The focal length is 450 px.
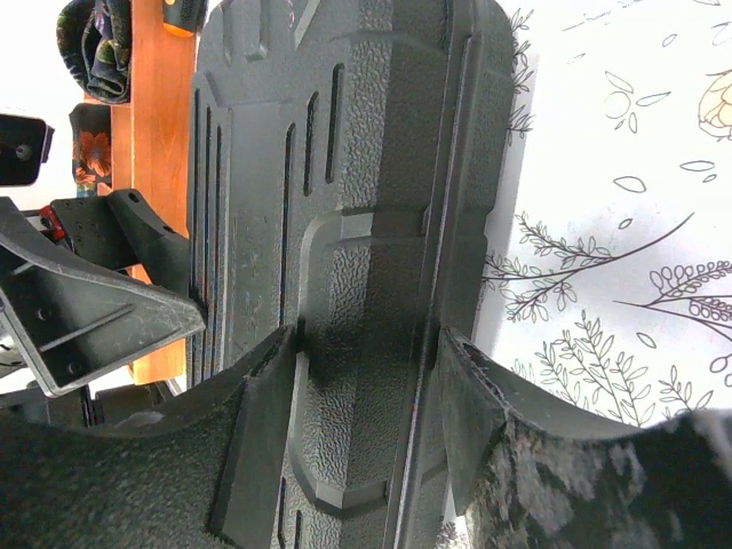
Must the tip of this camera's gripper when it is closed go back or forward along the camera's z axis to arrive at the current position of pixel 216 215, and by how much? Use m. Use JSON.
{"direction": "forward", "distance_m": 0.060}

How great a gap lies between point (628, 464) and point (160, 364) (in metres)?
0.47

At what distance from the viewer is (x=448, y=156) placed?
0.425ft

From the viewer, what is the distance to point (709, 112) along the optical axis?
11.0 centimetres

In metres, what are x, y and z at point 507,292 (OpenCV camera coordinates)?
(0.049, 0.004, 0.160)

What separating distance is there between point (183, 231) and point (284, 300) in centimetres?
30.0

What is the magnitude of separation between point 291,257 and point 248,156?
0.178 feet

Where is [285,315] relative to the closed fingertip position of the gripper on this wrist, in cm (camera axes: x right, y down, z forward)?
(-2.9, -0.6, 0.6)

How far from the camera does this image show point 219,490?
0.07 metres

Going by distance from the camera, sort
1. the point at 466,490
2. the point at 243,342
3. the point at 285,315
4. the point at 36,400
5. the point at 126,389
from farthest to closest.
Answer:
the point at 126,389 → the point at 36,400 → the point at 243,342 → the point at 285,315 → the point at 466,490

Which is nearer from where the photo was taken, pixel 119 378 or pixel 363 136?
pixel 363 136

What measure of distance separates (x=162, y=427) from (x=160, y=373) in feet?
1.39

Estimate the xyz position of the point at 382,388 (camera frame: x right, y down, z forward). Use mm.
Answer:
(4, 32, 134)

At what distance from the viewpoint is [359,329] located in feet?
0.41

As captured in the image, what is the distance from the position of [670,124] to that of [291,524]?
17.3 centimetres

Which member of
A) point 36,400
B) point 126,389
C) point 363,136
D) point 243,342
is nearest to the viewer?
point 363,136

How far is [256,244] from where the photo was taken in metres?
0.17

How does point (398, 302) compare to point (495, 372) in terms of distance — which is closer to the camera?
point (495, 372)

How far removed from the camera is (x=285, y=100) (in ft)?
0.49

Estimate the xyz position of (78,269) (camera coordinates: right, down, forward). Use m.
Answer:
(-0.136, -0.005, 0.207)

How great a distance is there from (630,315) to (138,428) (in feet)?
0.42

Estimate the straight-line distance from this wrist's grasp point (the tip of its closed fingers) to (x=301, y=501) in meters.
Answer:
0.06

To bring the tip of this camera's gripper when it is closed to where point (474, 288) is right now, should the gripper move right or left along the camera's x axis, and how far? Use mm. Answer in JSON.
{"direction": "right", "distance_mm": 37}

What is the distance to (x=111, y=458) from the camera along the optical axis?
45 millimetres

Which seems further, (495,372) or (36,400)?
(36,400)

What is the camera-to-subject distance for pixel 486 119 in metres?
0.14

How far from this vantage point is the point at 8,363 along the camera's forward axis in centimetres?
26.5
